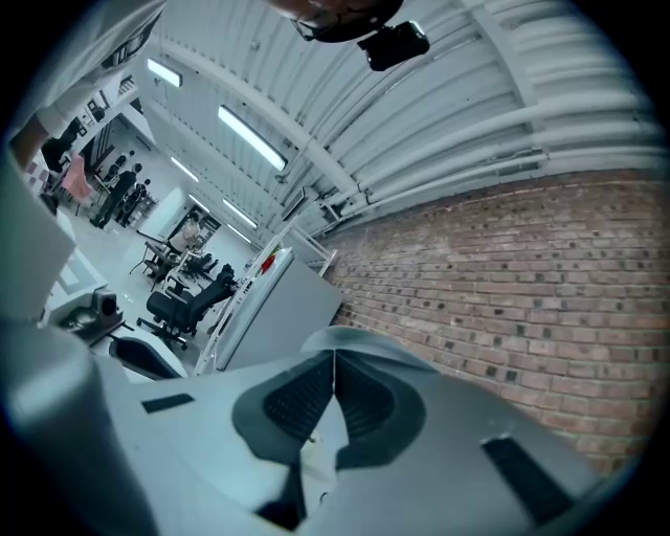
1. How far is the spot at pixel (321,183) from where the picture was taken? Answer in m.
2.17
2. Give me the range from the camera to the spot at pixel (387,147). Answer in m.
1.31
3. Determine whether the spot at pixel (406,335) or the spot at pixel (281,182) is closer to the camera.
spot at pixel (406,335)
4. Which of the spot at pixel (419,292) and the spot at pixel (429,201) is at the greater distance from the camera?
spot at pixel (429,201)
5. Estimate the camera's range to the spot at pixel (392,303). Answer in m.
0.93
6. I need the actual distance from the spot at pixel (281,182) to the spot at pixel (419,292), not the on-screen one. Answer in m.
2.13
